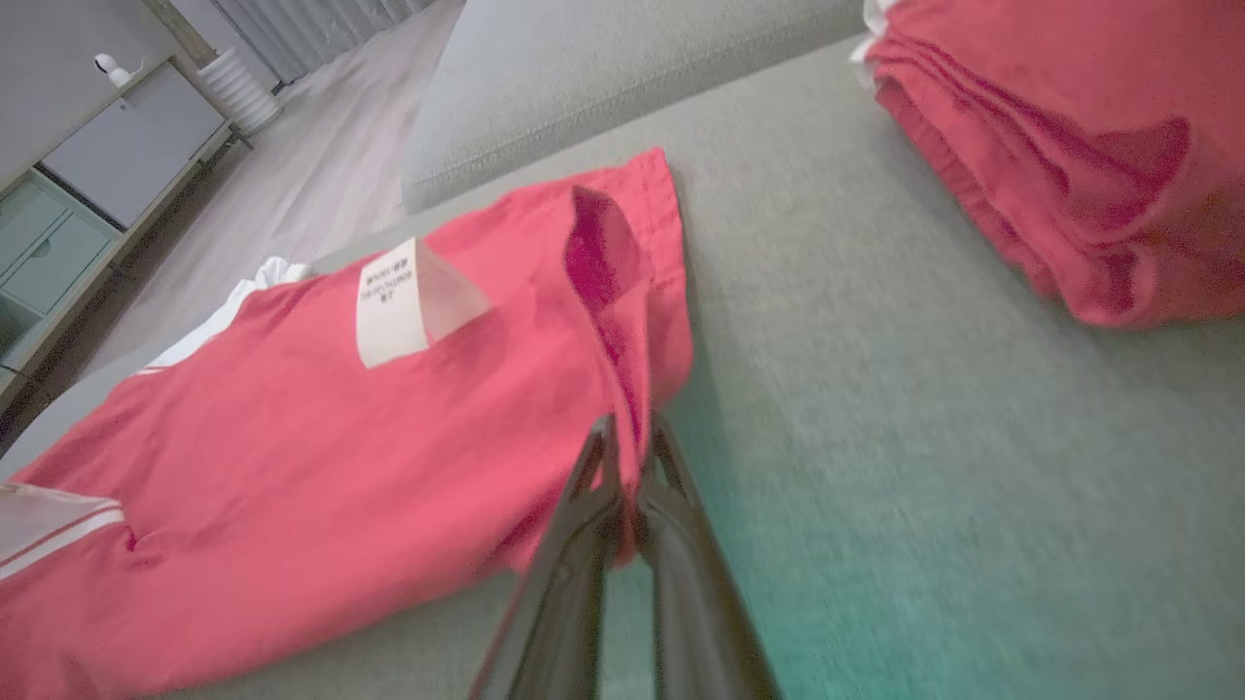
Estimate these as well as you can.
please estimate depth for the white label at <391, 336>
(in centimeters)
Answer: About 13.3 centimeters from the camera.
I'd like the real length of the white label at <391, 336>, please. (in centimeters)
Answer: Approximately 3.1 centimeters.
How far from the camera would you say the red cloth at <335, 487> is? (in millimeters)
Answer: About 168 millimeters.
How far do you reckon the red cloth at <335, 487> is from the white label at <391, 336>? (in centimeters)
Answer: It comes to 7.2 centimeters.
